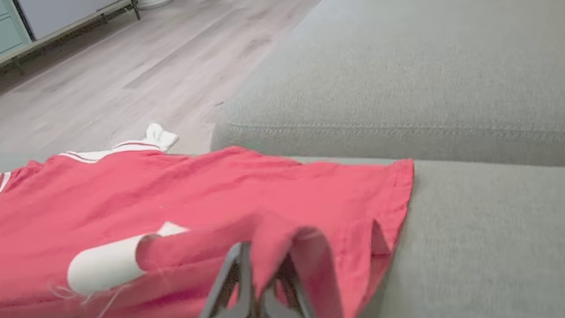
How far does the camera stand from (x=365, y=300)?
0.234 meters

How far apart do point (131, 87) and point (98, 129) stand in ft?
1.284

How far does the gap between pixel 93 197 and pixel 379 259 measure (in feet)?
0.834

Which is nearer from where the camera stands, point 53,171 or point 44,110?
point 53,171

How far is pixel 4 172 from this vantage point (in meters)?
0.482

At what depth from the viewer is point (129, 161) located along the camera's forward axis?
427 millimetres

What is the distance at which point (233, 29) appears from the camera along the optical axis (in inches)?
92.16

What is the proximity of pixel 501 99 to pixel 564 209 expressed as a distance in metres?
0.228

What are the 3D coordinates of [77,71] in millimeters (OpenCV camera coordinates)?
(-1064, -453, 2201)

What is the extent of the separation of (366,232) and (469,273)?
0.064 meters

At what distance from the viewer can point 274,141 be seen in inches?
22.24

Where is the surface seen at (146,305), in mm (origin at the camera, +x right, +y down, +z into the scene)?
(-66, 70, 192)

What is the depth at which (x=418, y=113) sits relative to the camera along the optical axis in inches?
20.31

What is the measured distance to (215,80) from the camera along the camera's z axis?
1.743 meters

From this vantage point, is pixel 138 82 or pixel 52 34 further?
pixel 52 34

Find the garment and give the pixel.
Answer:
[89, 237]

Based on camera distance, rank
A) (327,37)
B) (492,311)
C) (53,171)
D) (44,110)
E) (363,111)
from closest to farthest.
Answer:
(492,311), (53,171), (363,111), (327,37), (44,110)

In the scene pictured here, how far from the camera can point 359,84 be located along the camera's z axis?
1.892 feet
